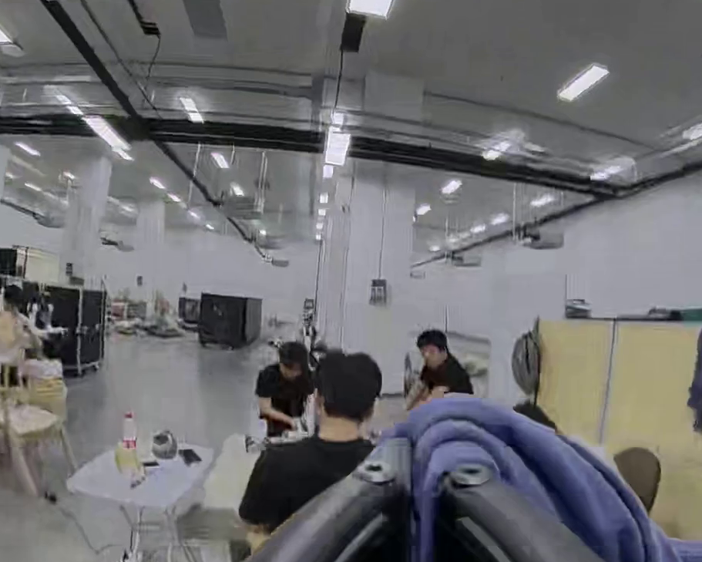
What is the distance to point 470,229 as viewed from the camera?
856.3cm

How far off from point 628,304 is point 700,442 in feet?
24.705

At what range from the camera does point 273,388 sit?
3.142 m

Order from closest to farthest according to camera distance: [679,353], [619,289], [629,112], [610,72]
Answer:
[679,353], [610,72], [629,112], [619,289]

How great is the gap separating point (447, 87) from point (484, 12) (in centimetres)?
210.1

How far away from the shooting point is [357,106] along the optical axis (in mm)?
7032

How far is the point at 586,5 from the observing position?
422.6 centimetres

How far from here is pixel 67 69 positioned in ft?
19.327

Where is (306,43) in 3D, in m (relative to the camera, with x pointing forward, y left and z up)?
(5.978, 0.787, 3.531)

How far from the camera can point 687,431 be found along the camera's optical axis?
159.7 cm

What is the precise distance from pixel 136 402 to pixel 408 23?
6101 mm

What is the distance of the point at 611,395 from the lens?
2246 mm

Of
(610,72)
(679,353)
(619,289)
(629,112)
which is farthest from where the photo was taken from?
(619,289)

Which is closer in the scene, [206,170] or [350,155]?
[350,155]

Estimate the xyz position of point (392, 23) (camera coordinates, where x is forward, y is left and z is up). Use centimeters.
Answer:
(542.0, -46.6, 359.0)

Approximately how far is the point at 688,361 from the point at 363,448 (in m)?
1.672

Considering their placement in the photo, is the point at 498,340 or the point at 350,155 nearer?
the point at 498,340

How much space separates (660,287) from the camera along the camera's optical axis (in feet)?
23.111

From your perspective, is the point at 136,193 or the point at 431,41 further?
the point at 136,193

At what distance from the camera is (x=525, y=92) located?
6.672 metres

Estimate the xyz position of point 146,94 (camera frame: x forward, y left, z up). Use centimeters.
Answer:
(593.1, 322.5, 273.8)

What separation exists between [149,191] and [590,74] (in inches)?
327.30

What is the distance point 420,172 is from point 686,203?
5.158 metres
